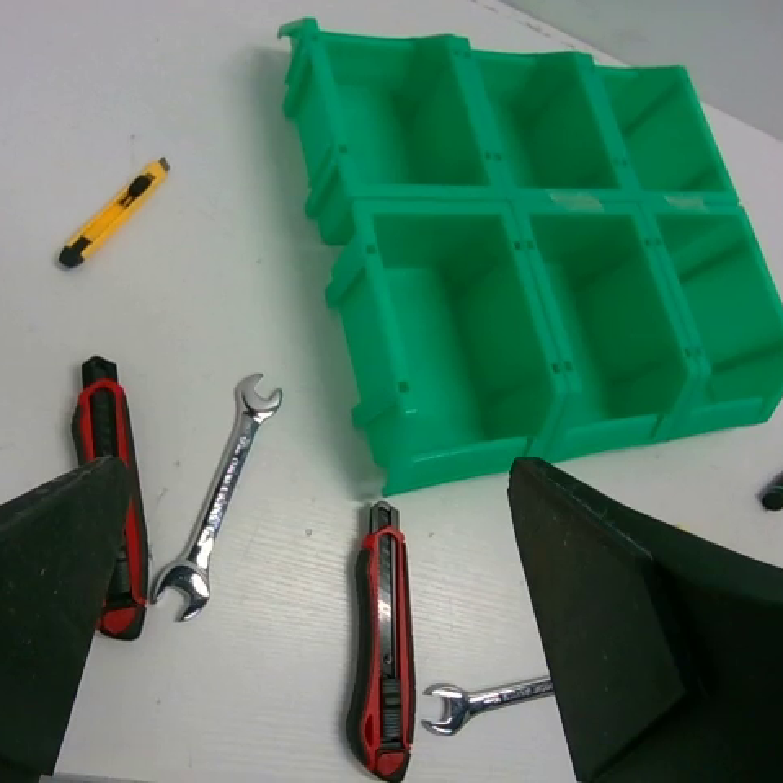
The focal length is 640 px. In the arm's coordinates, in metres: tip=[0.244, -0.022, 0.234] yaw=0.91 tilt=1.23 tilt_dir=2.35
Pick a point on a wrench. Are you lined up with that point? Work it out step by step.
Wrench: at (186, 575)
Spot straight below the gripper: (194, 555)
Offset right in the image ≈ -0.003 m
Offset up in the image ≈ -0.011 m
Image right, in the arm's axes = (cos(yaw), sin(yaw)) = (cos(0.91), sin(0.91)) = (0.614, 0.790)
Image up, in the arm's axes = (-sin(yaw), cos(yaw)) = (-0.790, 0.614)
Move = offset right × image right + offset up × image up = -0.003 × (0.614, 0.790) + (-0.011) × (-0.790, 0.614) = (0.007, -0.009) m
Target = tip + move = (0.244, -0.022) + (0.007, -0.009) = (0.251, -0.031) m
Length of the move = √(0.007² + (-0.009)²) = 0.011 m
Lined up (within 0.02 m)? 0.011 < 0.02, so yes
